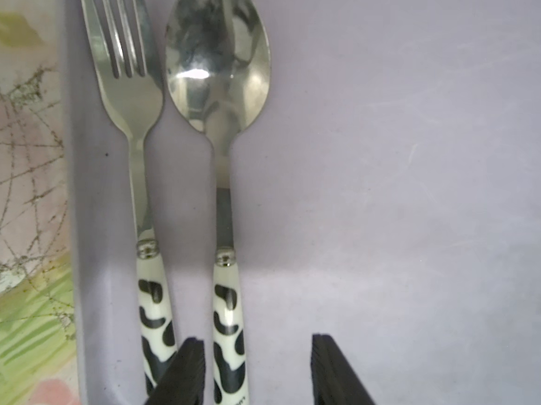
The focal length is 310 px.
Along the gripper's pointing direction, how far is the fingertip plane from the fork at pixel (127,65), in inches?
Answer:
around 2.4 in
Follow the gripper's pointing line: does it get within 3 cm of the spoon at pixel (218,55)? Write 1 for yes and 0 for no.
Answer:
0
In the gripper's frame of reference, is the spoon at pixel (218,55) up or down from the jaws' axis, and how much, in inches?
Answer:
up by 2.9 in
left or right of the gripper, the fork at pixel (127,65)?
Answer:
left
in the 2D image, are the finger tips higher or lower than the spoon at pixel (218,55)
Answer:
lower
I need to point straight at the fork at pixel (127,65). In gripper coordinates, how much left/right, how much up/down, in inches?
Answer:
left by 2.0 in, then up by 2.8 in
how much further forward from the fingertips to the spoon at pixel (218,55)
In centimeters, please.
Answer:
around 5.8 cm
